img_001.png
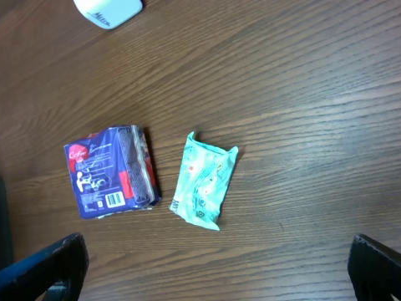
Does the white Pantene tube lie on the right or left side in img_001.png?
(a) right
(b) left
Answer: (b) left
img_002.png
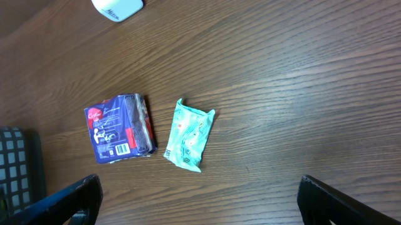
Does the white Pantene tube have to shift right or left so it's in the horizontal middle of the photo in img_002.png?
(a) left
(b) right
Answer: (b) right
